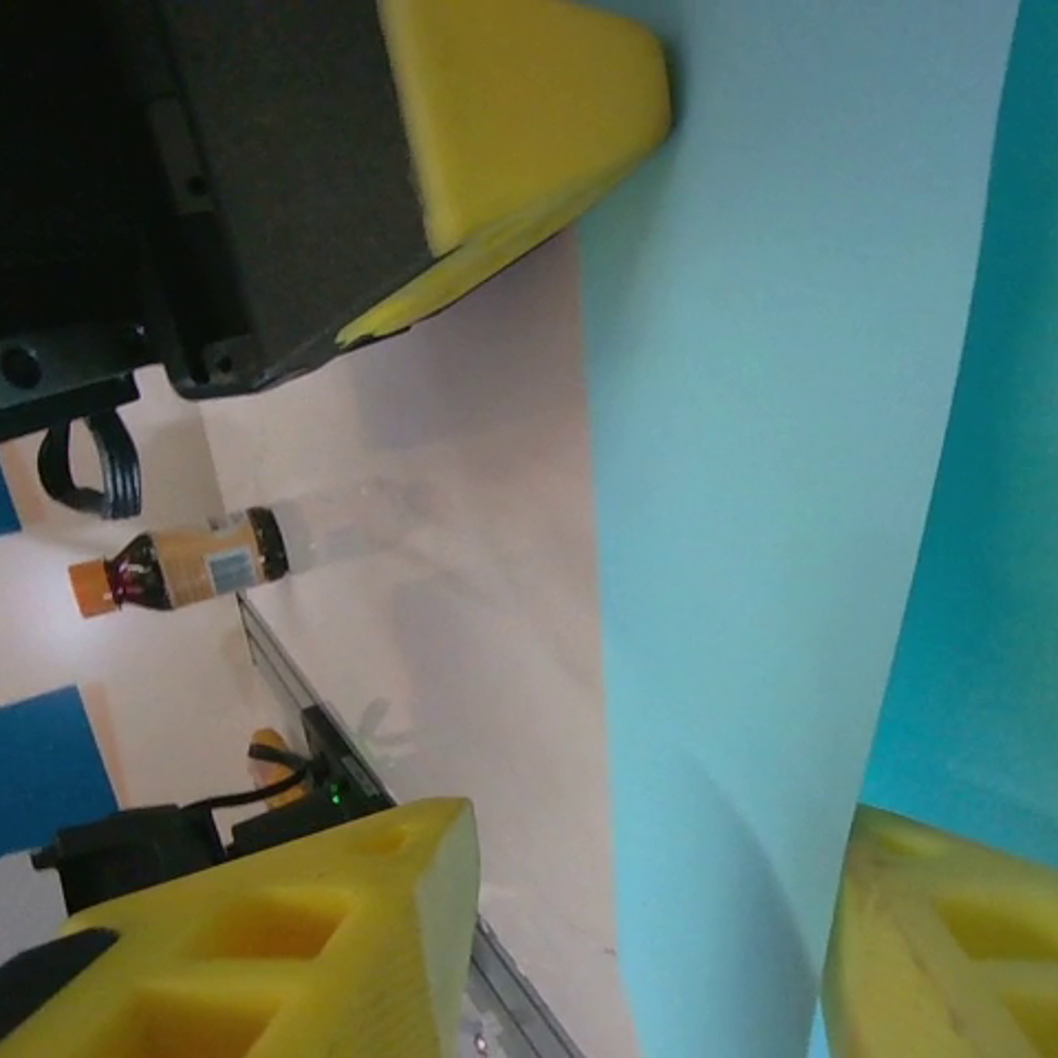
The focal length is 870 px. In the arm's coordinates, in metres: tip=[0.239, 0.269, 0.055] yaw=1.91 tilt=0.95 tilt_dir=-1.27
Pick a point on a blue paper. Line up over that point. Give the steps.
Blue paper: pixel (779, 270)
Where the gripper would land: (915, 695)
Gap right in the picture ≈ -0.030 m
Gap up in the picture ≈ 0.053 m
Picture right, in the arm's axes = (cos(yaw), sin(yaw)) = (cos(1.91), sin(1.91)) = (-0.333, 0.943)
Picture up, in the arm's axes = (-sin(yaw), cos(yaw)) = (-0.943, -0.333)
Move = gap right · picture right + gap up · picture up = -0.030 · (-0.333, 0.943) + 0.053 · (-0.943, -0.333) = (-0.040, -0.046) m
New position = tip + move = (0.239, 0.269) + (-0.040, -0.046) = (0.199, 0.223) m
Length of the move = √((-0.040)² + (-0.046)²) = 0.061 m
Lined up to begin with (within 0.02 m)? 0.061 ≥ 0.02, so no
